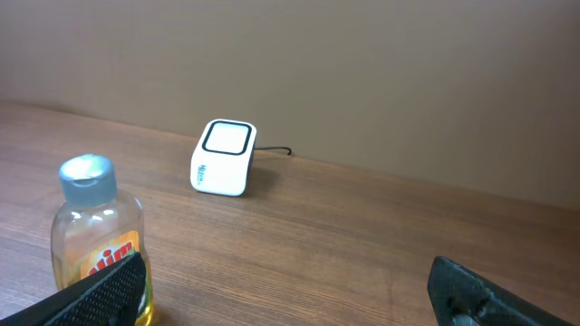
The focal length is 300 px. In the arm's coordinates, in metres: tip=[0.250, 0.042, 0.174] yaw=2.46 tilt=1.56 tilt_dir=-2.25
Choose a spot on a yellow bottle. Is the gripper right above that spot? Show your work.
Yellow bottle: pixel (97, 223)
Where the gripper would land: below the picture
Error right in the picture: about -0.122 m
Error up in the picture: about 0.088 m
Picture right, in the arm's axes = (cos(yaw), sin(yaw)) = (cos(2.46), sin(2.46)) = (-0.777, 0.630)
Picture up, in the arm's axes = (-sin(yaw), cos(yaw)) = (-0.630, -0.777)
Move = error right * picture right + error up * picture up = -0.122 * (-0.777, 0.630) + 0.088 * (-0.630, -0.777) = (0.039, -0.145) m
New position = tip + move = (0.250, 0.042) + (0.039, -0.145) = (0.289, -0.103) m
Distance to move = sqrt(0.039^2 + (-0.145)^2) = 0.150 m
Lined up (within 0.02 m)? 0.150 >= 0.02, so no
